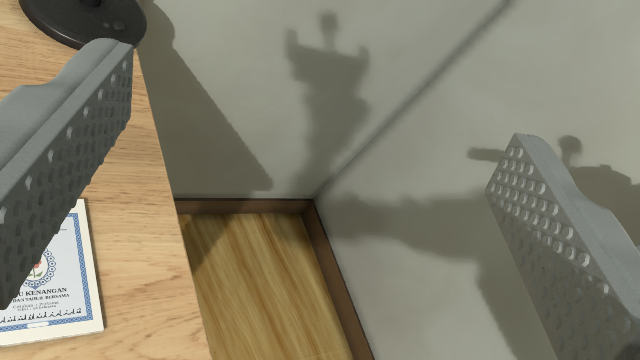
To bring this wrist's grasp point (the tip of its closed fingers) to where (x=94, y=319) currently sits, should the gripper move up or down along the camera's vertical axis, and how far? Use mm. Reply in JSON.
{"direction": "down", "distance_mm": 150}

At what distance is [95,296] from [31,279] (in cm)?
6.0

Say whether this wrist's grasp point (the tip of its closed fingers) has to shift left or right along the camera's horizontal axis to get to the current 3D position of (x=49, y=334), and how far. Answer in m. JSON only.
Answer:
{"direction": "left", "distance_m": 0.248}

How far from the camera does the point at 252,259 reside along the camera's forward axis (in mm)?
1607

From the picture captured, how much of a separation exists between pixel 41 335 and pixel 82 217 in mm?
133

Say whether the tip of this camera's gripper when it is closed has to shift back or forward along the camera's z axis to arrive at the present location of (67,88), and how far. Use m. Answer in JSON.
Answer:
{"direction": "back", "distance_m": 0.040}

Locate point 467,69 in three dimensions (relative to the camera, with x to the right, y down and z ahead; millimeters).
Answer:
(375, -281, 1322)

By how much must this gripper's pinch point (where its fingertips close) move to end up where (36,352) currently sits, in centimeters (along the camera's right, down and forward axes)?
(-25.5, 17.0, 32.0)

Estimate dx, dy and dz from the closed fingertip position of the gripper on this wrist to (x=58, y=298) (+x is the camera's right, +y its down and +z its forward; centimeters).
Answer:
(-25.1, 12.8, 35.1)

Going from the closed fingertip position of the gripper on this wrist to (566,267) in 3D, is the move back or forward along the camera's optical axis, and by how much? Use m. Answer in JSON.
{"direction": "back", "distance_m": 0.033}

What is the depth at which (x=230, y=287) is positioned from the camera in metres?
1.506

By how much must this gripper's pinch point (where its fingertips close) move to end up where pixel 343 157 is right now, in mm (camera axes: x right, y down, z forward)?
(72, -55, 1477)

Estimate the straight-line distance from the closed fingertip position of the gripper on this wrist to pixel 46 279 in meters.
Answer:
0.456

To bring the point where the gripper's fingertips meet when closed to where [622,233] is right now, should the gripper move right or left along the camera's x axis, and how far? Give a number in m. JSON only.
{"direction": "right", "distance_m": 0.065}

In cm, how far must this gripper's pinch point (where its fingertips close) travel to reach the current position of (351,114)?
129.6

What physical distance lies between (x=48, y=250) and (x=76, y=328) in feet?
0.279

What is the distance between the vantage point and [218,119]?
1.247m

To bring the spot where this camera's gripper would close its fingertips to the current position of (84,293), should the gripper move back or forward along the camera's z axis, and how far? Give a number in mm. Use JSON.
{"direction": "forward", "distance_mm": 367}

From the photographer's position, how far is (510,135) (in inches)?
48.18

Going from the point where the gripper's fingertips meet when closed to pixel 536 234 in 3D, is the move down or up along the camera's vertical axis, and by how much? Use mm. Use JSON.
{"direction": "down", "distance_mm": 28}
